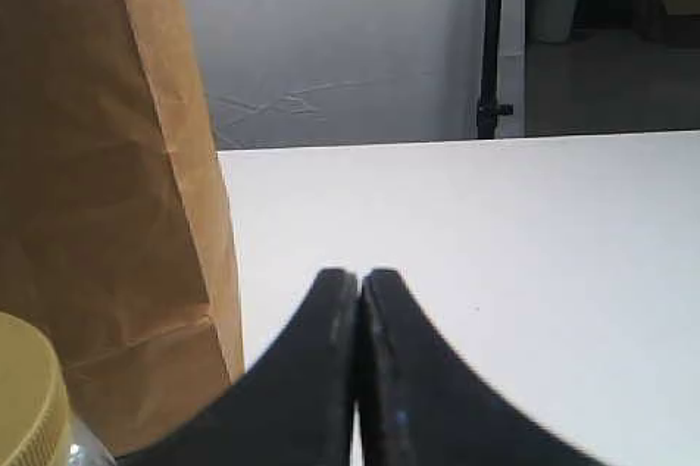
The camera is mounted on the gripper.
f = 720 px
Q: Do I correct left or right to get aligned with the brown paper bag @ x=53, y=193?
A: left
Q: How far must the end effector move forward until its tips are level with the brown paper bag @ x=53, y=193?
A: 0.176 m
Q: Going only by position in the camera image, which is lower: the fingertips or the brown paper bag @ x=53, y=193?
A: the fingertips
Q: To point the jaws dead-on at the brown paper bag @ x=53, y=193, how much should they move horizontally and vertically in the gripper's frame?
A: left 0.121 m, down 0.045 m
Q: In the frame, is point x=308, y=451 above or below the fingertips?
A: below
